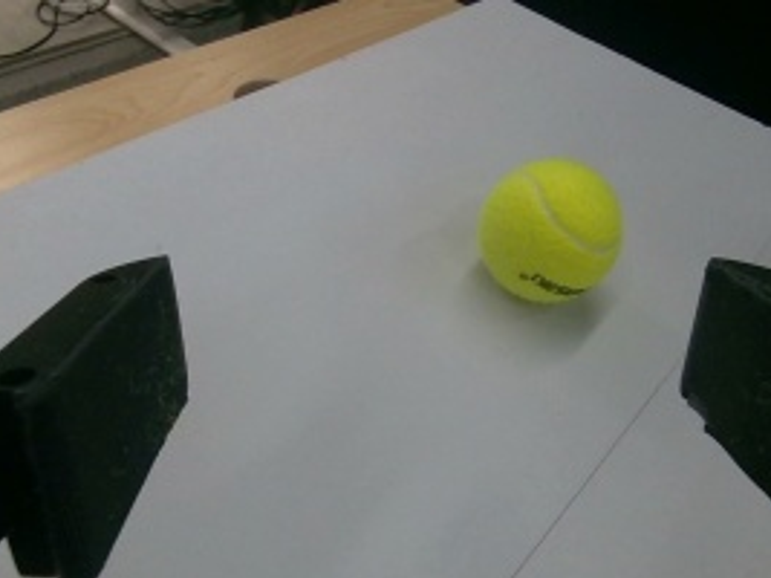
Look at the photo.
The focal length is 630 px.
the yellow-green tennis ball at (x=550, y=212), width -> approx. 2.4in
distance from camera to the yellow-green tennis ball at (x=550, y=212)? -> approx. 10.4in
